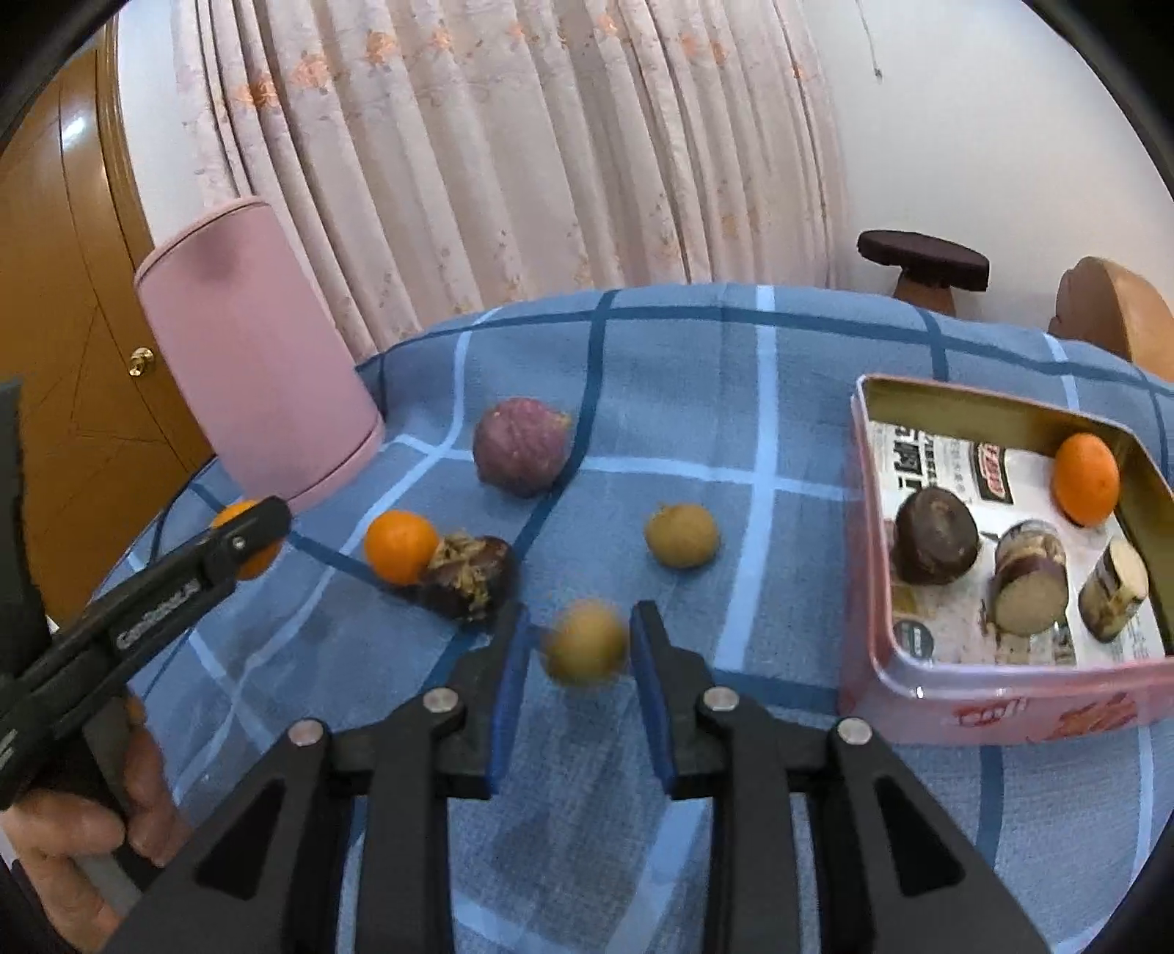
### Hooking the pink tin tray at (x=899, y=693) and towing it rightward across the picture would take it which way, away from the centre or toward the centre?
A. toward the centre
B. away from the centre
B

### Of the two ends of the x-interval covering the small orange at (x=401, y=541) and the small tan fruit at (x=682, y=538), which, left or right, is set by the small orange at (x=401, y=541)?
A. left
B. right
A

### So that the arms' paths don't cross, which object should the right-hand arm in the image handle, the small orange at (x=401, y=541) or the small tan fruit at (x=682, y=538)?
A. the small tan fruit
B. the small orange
A

